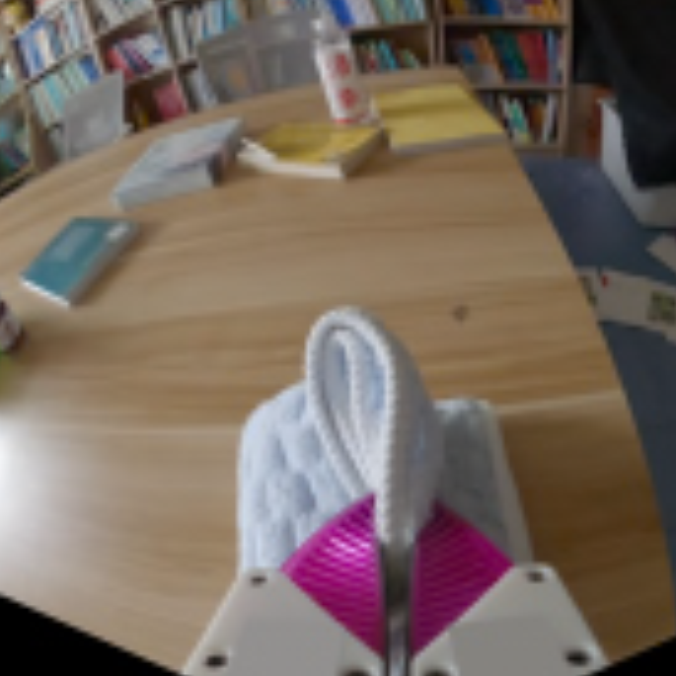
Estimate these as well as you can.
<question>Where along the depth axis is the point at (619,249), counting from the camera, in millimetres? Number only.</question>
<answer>1340</answer>
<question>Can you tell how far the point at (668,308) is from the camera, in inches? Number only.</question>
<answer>44.3</answer>
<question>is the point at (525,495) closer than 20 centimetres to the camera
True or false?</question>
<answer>False</answer>
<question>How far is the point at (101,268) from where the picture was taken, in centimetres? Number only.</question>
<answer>57.6</answer>
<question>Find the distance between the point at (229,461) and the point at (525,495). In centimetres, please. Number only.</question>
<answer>23.1</answer>
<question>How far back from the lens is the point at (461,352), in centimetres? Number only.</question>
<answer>36.1</answer>
